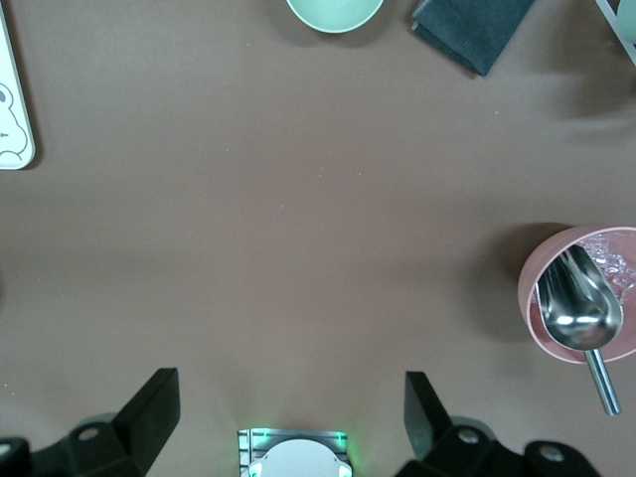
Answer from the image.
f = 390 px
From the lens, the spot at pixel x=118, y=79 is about 49.3 centimeters away.
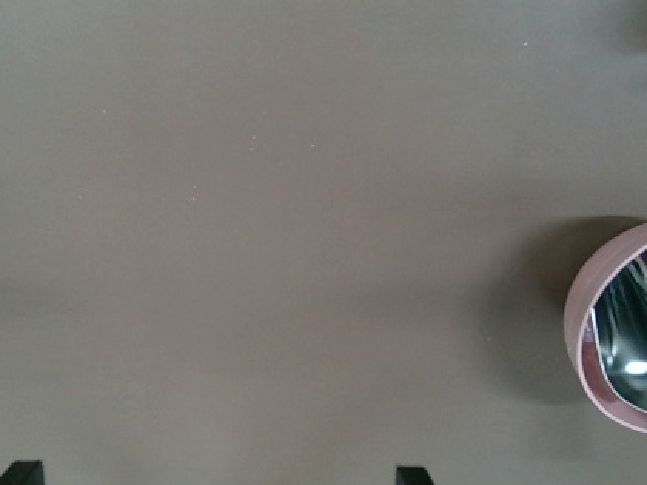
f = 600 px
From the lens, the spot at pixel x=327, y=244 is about 56.0 centimeters away.
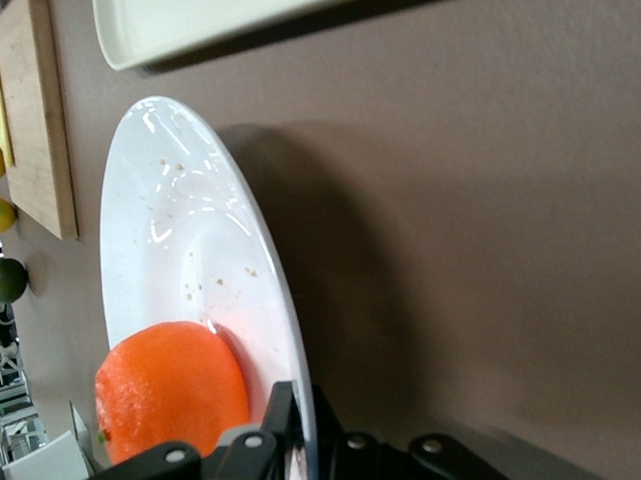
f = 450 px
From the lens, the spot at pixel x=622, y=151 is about 9.2 centimeters away.
